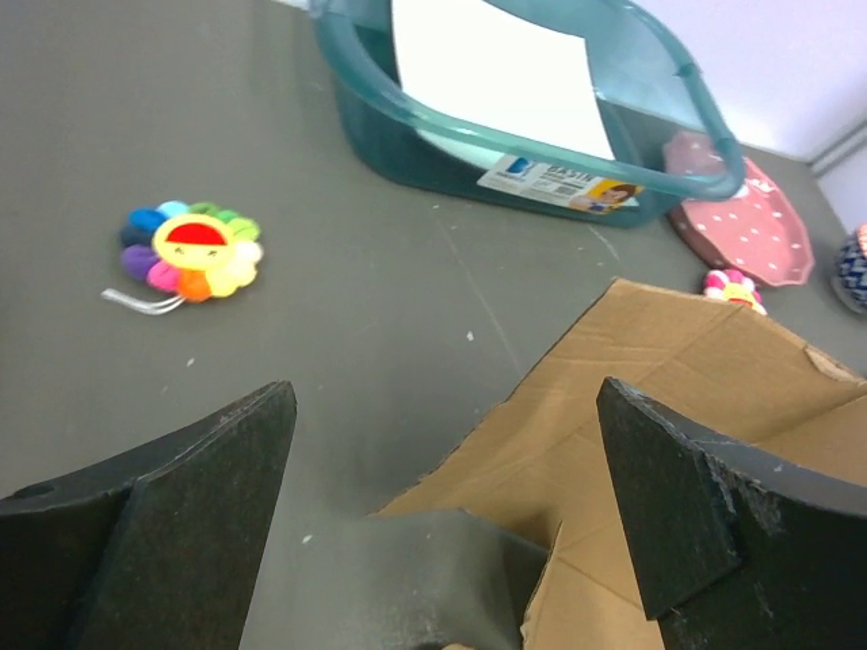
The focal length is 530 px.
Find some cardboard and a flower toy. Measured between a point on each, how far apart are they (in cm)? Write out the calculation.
Cardboard: pixel (718, 362), depth: about 18.7 cm
Flower toy: pixel (197, 253), depth: about 27.8 cm
Gap across the image: about 23.3 cm
Depth gap = 27.8 - 18.7 = 9.1 cm
Straight-line distance = sqrt(gap across the image^2 + depth gap^2) = sqrt(23.3^2 + 9.1^2) = 25.0 cm
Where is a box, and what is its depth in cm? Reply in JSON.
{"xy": [652, 91], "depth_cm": 52.9}
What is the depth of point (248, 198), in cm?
33.0
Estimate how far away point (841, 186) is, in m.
0.741
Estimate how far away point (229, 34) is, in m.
0.392
